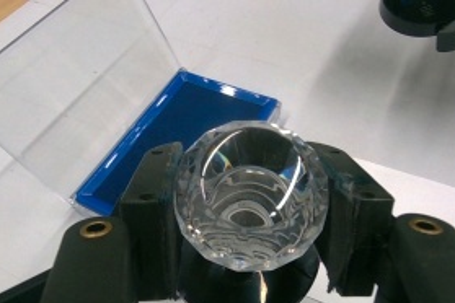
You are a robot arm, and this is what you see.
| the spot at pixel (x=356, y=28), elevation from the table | 0 mm |
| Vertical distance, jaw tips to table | 111 mm |
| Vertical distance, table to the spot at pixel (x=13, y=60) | 85 mm |
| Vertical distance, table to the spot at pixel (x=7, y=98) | 73 mm |
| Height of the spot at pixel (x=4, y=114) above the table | 69 mm |
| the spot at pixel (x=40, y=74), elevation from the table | 72 mm |
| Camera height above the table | 200 mm |
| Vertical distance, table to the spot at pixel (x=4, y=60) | 88 mm |
